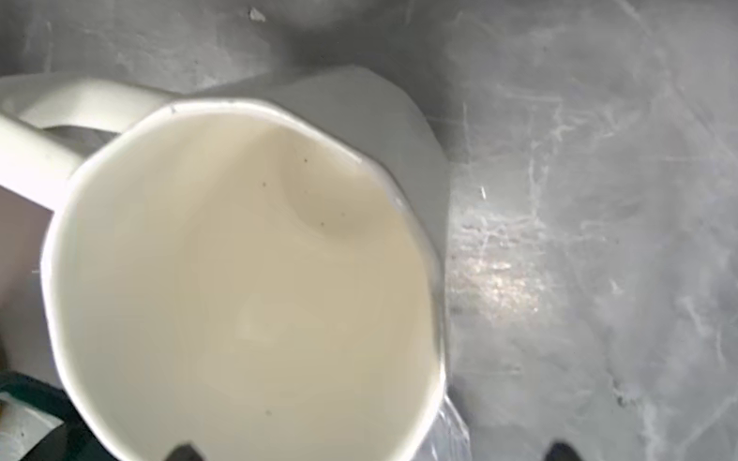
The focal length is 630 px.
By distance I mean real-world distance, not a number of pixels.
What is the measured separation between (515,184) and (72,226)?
14.9 cm

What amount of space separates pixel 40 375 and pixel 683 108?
0.271m

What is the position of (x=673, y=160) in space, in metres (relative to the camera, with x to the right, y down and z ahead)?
(0.103, -0.023, 0.215)

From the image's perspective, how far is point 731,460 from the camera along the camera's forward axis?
0.813 feet

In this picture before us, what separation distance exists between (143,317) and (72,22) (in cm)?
13.2

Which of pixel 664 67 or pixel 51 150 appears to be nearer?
pixel 51 150

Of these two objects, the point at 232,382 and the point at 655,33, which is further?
the point at 655,33

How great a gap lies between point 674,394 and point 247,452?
166 millimetres

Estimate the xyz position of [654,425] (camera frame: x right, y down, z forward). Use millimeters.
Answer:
(104, 64, 247)

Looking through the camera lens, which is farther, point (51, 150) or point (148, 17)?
point (148, 17)

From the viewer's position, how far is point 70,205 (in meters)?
0.122

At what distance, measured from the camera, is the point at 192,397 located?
154 millimetres

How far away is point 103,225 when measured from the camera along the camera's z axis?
134mm

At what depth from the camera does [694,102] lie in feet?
0.680

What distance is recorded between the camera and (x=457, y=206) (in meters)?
0.230

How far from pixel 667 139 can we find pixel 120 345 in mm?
177

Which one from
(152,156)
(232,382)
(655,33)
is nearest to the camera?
(152,156)

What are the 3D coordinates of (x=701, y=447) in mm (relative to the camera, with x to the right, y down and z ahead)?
(121, 71, 248)

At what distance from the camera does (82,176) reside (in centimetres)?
12.0

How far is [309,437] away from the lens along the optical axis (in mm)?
153

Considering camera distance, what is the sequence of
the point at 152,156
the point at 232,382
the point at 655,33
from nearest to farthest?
1. the point at 152,156
2. the point at 232,382
3. the point at 655,33

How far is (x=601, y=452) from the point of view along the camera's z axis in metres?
0.254

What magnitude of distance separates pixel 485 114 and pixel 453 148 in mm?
16
